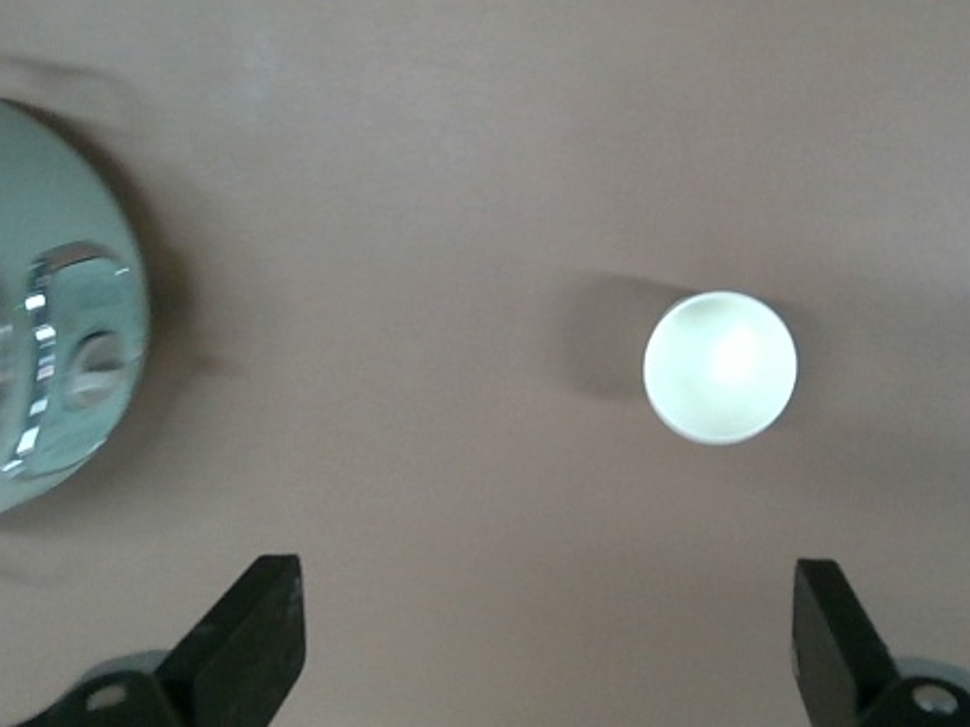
Teleop here, how wide is the cup so I can set the jaws? Measure in m. Answer in JSON. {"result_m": 0.077}
Let me know the depth of the cup. Measure in m. Answer in JSON. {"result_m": 0.433}
